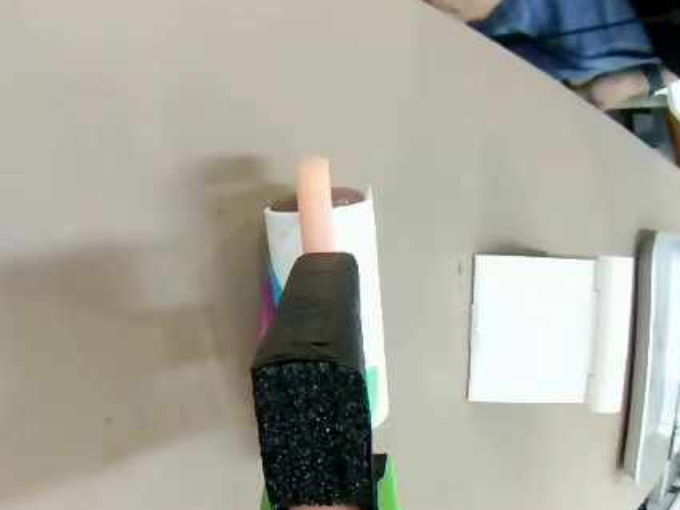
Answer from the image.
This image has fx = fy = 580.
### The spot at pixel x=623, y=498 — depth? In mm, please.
764

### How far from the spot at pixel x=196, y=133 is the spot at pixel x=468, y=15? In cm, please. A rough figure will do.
36

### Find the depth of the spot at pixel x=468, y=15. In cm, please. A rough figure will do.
50

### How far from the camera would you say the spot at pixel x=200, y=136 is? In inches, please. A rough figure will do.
9

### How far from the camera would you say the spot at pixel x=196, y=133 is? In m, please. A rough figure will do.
0.23

